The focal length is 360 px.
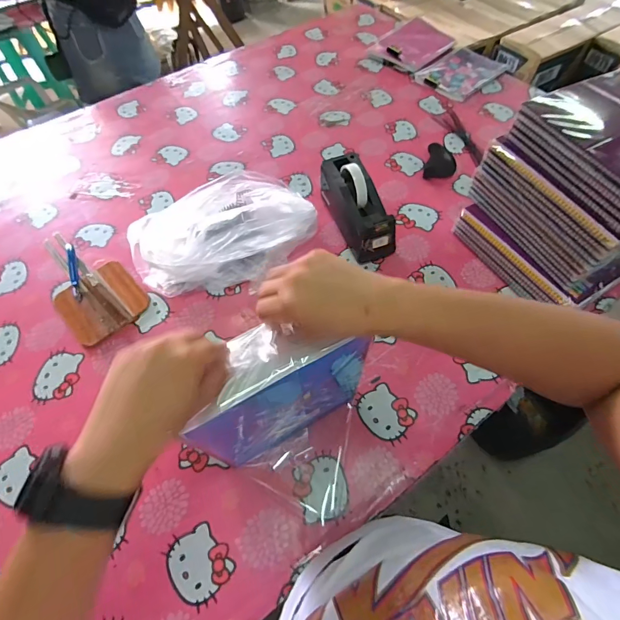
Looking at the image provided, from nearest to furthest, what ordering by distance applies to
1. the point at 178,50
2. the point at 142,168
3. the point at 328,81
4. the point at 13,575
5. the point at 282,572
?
the point at 13,575, the point at 282,572, the point at 142,168, the point at 328,81, the point at 178,50

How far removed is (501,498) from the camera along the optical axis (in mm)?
1220

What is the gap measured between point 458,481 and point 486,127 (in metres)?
1.087

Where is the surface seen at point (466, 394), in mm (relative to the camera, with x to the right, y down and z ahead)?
(240, 131, 562)

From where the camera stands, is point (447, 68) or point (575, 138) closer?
point (575, 138)

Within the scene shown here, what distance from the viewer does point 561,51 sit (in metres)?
1.840

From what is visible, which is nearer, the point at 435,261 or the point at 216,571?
the point at 216,571

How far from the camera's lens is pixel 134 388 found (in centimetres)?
24.6

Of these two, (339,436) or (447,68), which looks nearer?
(339,436)

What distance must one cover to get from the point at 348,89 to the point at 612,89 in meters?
0.624

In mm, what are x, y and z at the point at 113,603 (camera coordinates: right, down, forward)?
(-243, 361, 449)

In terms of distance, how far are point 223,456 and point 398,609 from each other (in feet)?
1.139

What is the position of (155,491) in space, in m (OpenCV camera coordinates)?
(-0.217, 0.255, 0.512)

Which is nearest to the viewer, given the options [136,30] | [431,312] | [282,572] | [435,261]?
[431,312]

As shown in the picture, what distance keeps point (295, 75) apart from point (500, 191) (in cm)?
72.7

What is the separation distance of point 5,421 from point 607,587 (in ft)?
2.425

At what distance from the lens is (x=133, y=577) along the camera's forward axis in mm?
461

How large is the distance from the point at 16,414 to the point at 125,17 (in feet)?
5.137

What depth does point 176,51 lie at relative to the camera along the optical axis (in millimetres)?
1926

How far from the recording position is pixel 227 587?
455mm

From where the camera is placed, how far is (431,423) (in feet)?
1.790

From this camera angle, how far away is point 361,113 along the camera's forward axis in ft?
3.045

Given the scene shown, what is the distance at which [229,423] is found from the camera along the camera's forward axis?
0.543 metres
